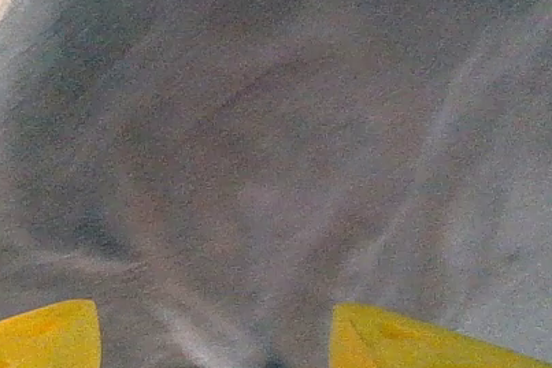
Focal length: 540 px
The arm's lateral step to align the jaws with the grey fabric at pixel 323,66 is 0.039 metres to the right.
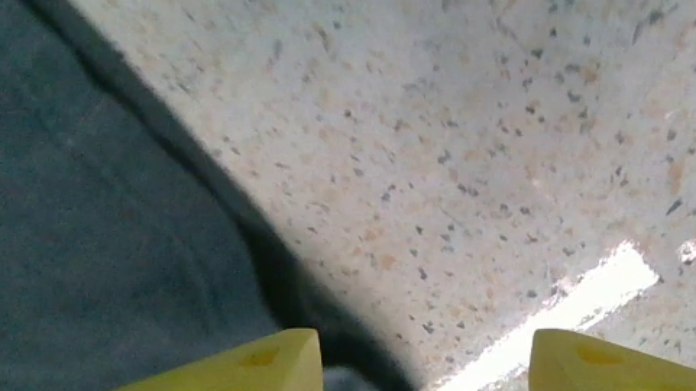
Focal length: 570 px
The arm's lateral step to align the jaws with the grey cloth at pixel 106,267 is 0.092 metres to the left.
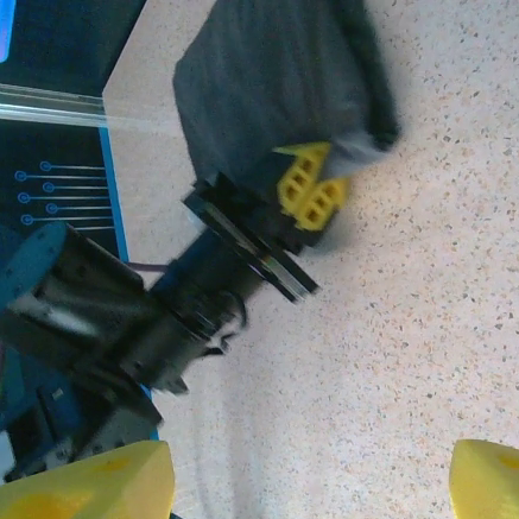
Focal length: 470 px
The arm's lateral step to align the jaws with the grey cloth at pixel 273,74 is 0.025 metres to the left.
